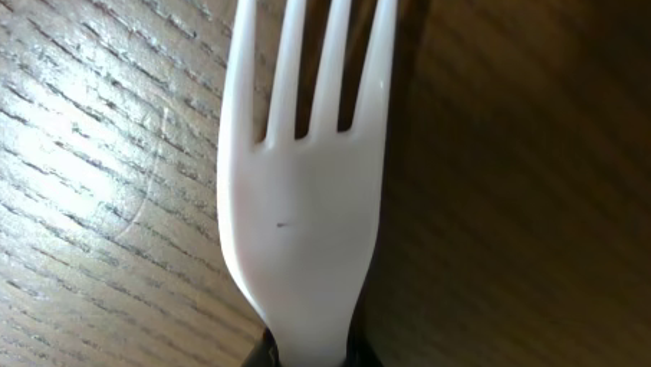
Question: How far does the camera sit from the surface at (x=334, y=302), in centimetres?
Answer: 8.4 centimetres.

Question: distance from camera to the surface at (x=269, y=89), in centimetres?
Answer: 6.9 centimetres.

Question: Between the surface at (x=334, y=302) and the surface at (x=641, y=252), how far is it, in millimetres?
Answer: 57 millimetres.

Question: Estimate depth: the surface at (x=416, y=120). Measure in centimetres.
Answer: 7.3 centimetres.

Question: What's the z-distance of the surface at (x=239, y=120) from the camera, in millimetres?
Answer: 70 millimetres.

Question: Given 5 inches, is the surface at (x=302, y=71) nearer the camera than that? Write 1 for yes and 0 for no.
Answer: 1

